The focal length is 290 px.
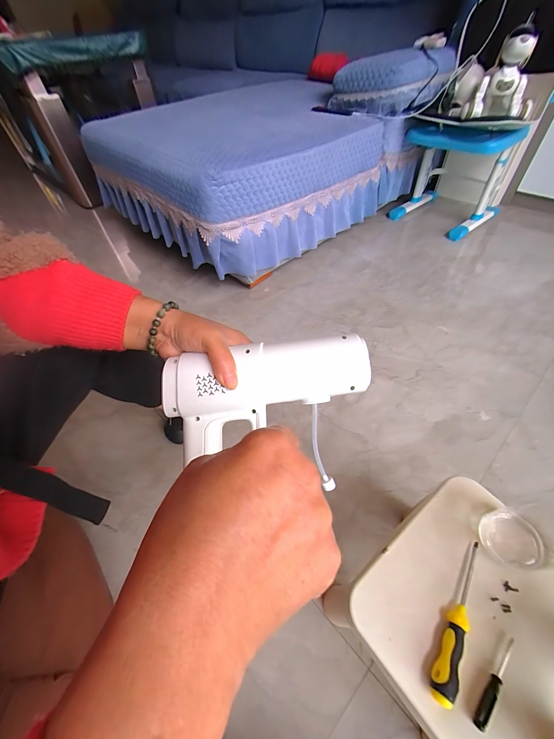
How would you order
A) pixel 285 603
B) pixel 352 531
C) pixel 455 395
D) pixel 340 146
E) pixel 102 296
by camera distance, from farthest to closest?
pixel 340 146, pixel 455 395, pixel 352 531, pixel 102 296, pixel 285 603

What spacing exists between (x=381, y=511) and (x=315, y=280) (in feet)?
2.747

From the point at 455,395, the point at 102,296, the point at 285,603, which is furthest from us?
the point at 455,395

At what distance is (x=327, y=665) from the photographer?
470 millimetres

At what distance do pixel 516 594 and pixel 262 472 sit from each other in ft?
1.348

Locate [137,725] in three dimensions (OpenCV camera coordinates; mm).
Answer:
(-38, 97, 79)

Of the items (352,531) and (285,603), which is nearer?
(285,603)

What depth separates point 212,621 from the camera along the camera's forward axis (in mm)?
97

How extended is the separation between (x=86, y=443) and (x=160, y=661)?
790mm

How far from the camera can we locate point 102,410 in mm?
789

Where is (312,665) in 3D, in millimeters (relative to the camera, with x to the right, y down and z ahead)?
(58, 479, 471)

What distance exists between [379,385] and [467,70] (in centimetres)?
124.2

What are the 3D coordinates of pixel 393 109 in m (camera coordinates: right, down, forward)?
(0.449, -1.000, 1.119)

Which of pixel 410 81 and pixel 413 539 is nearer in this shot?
pixel 413 539

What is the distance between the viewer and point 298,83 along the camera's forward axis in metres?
1.920

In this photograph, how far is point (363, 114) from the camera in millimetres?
1135

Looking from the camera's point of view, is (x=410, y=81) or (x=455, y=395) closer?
(x=455, y=395)

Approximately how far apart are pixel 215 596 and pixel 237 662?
0.024 meters

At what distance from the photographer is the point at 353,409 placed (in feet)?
2.500

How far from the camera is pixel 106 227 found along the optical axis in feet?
5.930

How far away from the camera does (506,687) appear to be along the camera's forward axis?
0.946 feet

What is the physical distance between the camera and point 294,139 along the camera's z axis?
99.0 centimetres

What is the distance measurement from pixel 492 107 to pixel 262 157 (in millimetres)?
902
